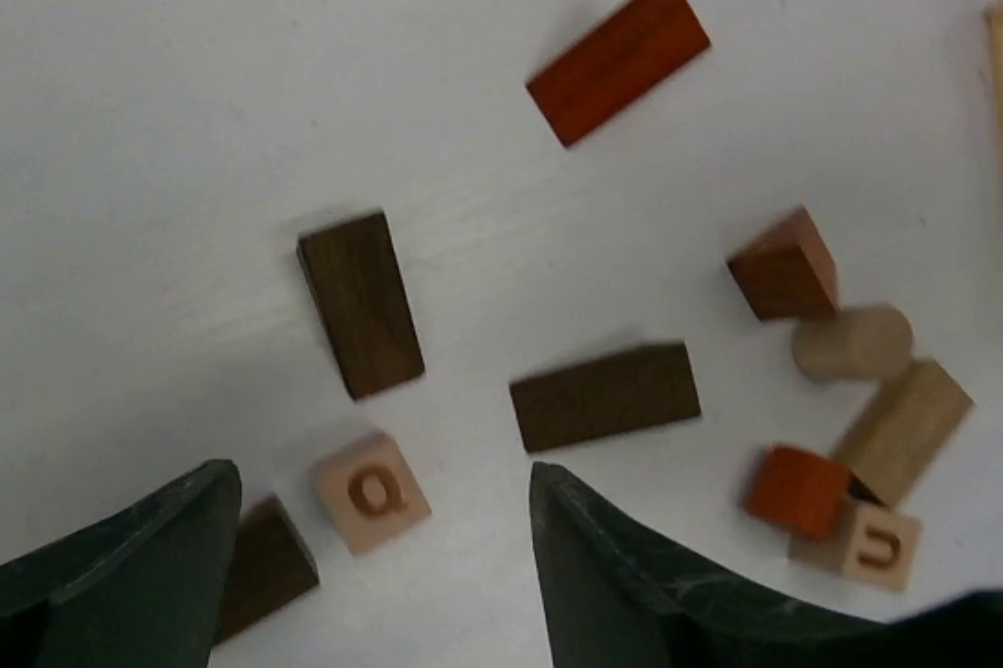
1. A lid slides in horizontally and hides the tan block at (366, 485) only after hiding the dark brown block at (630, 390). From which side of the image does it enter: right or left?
right
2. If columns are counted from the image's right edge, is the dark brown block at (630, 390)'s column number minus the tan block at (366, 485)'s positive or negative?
negative
